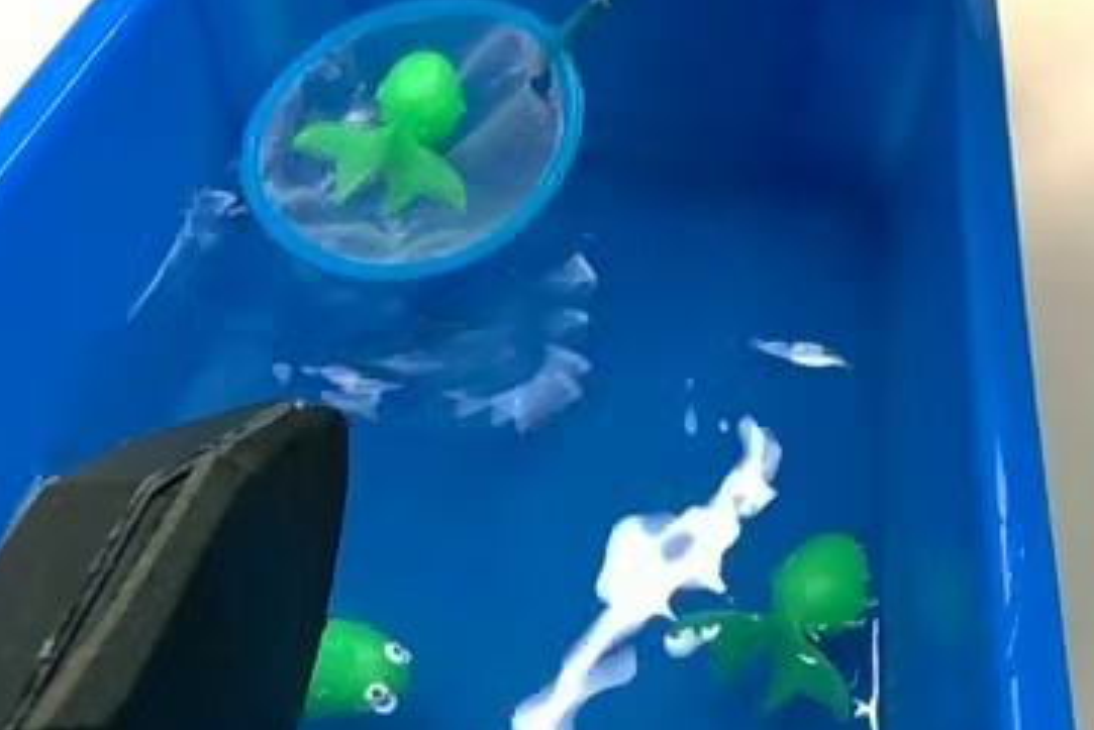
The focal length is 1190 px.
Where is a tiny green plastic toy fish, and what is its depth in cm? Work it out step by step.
Pixel: (395, 149)
Edges: (337, 198), (462, 112)
Apparent size = √((462 − 337)² + (198 − 112)²) = 152 px
True size ≈ 3.2 cm
Distance from the camera = focal length × true size ÷ apparent size = 1190 × 3.2 ÷ 152 = 25.1 cm
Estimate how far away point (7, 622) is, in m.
0.061
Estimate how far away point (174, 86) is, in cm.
25.4
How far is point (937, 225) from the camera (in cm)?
23.6
